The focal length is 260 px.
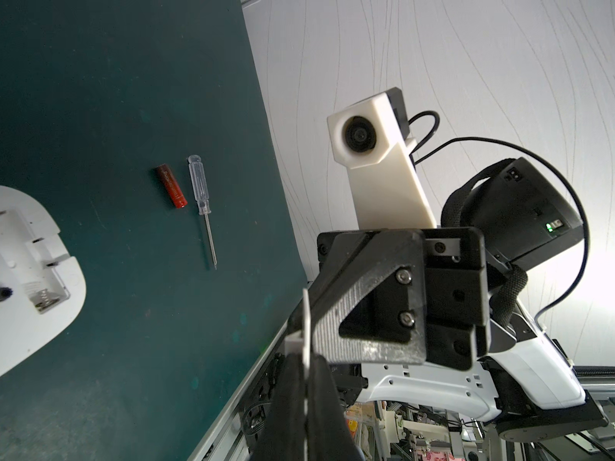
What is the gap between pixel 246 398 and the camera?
7.2 centimetres

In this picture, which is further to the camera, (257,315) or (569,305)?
(569,305)

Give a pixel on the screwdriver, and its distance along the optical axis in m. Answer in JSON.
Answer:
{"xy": [203, 207], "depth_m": 0.338}

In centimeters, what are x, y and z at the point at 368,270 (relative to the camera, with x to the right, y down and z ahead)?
(2.9, 1.8, 12.3)

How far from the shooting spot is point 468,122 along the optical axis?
1.748 feet

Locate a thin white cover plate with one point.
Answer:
[305,315]

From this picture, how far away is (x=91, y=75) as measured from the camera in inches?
9.13

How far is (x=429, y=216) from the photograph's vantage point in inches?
5.67

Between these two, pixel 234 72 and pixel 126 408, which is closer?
pixel 126 408

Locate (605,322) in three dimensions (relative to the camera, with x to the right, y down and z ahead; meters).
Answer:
(0.642, 0.186, 0.559)

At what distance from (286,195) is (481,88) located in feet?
1.56

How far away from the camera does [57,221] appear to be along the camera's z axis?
0.19 meters

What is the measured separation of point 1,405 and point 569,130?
80.6 cm

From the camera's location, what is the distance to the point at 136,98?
0.902 ft

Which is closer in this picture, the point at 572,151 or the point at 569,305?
the point at 572,151

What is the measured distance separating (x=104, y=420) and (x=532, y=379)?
1.371ft

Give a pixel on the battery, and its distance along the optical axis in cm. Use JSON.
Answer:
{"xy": [170, 186], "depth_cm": 28.8}

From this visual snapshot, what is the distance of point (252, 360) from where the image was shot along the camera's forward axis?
388mm

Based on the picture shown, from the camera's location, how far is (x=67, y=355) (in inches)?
7.22

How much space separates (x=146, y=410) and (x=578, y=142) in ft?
2.53
